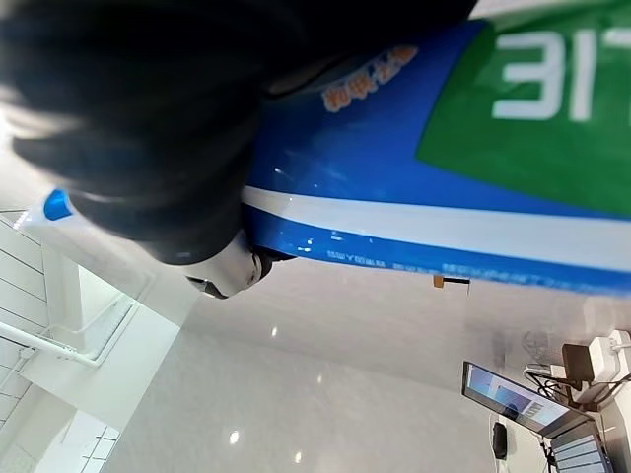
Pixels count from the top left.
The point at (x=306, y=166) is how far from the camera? 9.6 centimeters, roughly.
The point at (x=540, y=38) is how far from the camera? 6.0 centimeters, roughly.
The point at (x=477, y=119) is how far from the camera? 6.8 centimeters, roughly.
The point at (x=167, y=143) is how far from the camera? 6.4 centimeters, roughly.
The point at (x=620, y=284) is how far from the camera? 6.2 centimeters, roughly.
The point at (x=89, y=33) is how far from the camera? 4.6 centimeters, roughly.
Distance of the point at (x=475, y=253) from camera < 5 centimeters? No.
